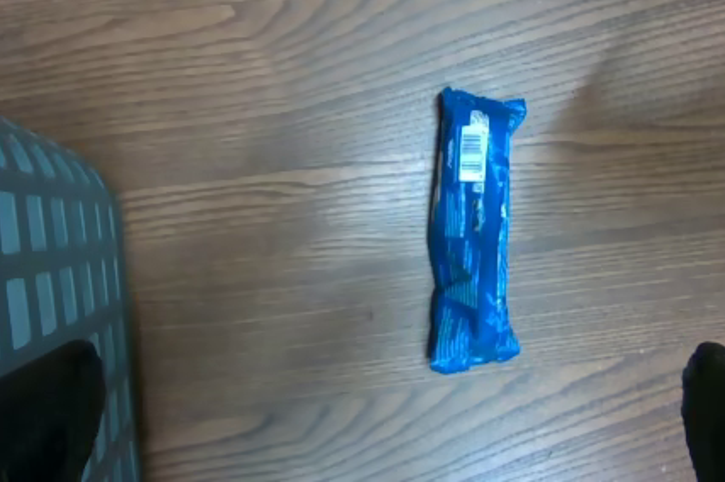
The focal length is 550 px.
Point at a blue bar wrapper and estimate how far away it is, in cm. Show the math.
Pixel: (472, 338)
Edges: (471, 364), (479, 96)
Apparent size = sqrt((479 - 471)^2 + (364 - 96)^2) = 268 px
Real size ≈ 18.1 cm
Distance = focal length * real size / apparent size = 550 * 18.1 / 268 = 37.1 cm
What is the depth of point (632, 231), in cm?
39.9
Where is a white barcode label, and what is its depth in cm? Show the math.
Pixel: (472, 133)
Edges: (471, 180), (475, 122)
Apparent size = sqrt((475 - 471)^2 + (180 - 122)^2) = 58 px
Real size ≈ 3.9 cm
Distance = focal length * real size / apparent size = 550 * 3.9 / 58 = 37.0 cm
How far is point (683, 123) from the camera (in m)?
0.406
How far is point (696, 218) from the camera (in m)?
0.402
